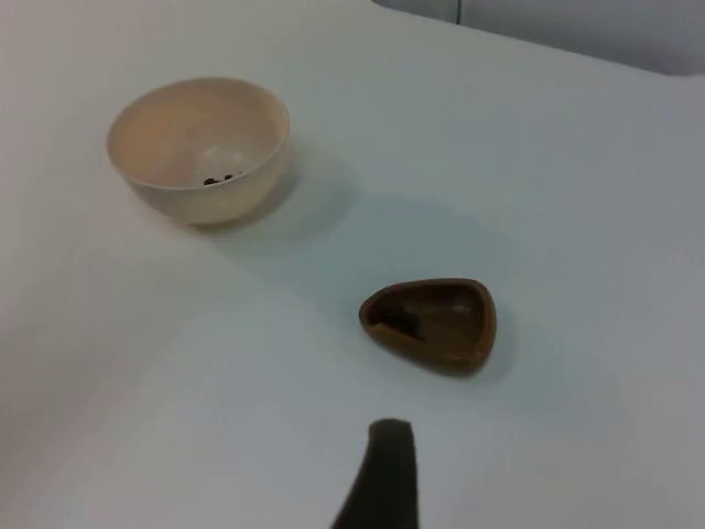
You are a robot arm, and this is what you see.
Of the pair point 80,81 and point 646,449, the one farther out is point 80,81.
Of the pair point 302,308 and point 465,136, the one farther out is point 465,136.
Of the pair point 192,427 and point 380,162, the one farther out is point 380,162.
Point 302,308 lies at a distance from point 80,81 of about 408 mm.
Point 49,52 appears at a camera distance of 762 mm.
